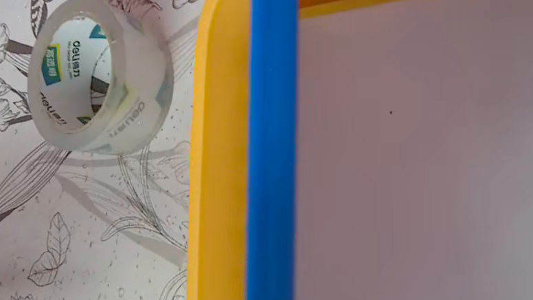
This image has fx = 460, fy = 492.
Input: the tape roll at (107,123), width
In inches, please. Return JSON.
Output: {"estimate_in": 4.3}
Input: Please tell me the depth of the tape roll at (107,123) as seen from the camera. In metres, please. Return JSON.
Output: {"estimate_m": 0.311}
